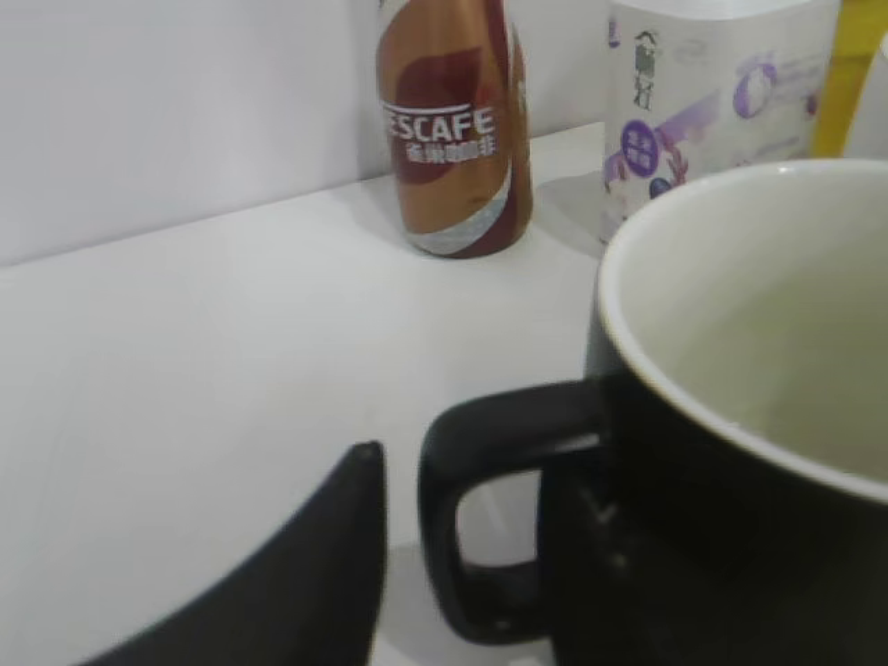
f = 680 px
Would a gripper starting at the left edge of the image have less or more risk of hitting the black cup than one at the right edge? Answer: less
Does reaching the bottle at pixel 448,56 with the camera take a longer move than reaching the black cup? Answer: yes
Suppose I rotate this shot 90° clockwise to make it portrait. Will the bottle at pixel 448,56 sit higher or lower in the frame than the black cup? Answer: higher
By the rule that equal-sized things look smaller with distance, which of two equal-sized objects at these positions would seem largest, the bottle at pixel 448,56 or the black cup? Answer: the black cup
